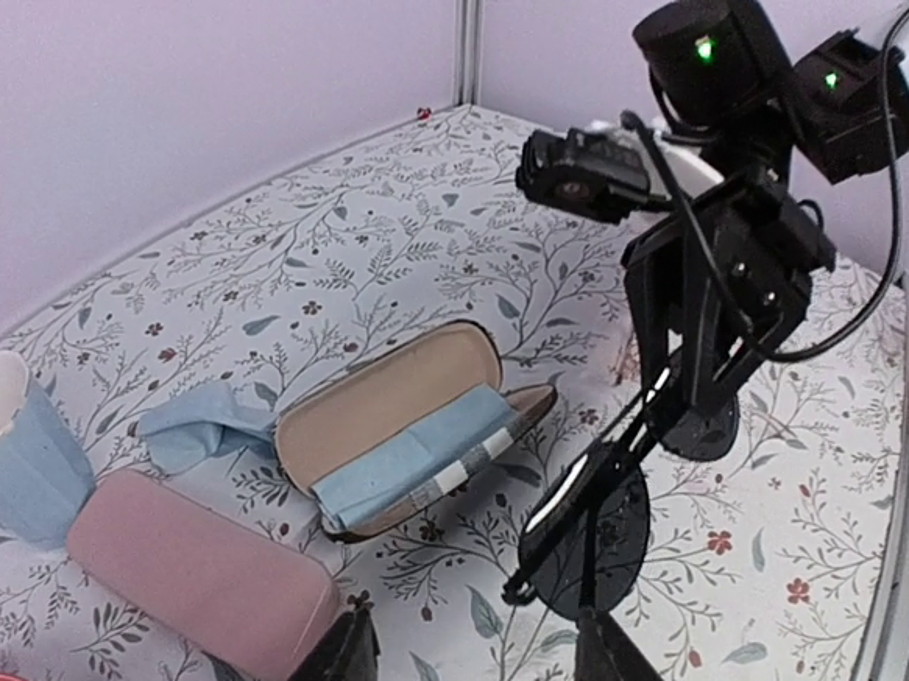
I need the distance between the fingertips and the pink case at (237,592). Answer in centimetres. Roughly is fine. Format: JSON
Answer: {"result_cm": 19}
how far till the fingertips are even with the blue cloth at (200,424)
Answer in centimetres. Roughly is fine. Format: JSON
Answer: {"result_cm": 20}
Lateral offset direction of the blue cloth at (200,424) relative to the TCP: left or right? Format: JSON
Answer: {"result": "left"}
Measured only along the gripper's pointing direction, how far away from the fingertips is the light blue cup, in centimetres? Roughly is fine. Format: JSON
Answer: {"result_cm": 10}
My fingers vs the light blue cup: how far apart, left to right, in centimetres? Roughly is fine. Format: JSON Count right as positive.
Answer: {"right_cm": -23}
